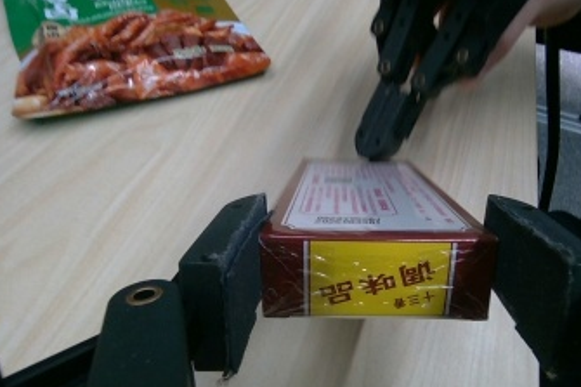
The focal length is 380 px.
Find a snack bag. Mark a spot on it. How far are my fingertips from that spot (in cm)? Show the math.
Where the fingertips would meet: pixel (377, 219), depth ≈ 11.2 cm
Snack bag: pixel (132, 49), depth ≈ 26.3 cm
Forward = object depth − fingertip depth = 26.3 − 11.2 = 15.1 cm
Right of the fingertips ≈ -15.8 cm
Down from the fingertips ≈ -11.1 cm
Straight-line distance = √(forward² + right² + down²) = √(15.1² + (-15.8)² + (-11.1)²) = 24.5 cm
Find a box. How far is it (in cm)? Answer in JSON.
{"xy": [375, 231], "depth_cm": 8.4}
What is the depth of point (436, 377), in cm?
16.3
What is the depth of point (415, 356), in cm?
16.7
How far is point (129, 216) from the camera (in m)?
0.195
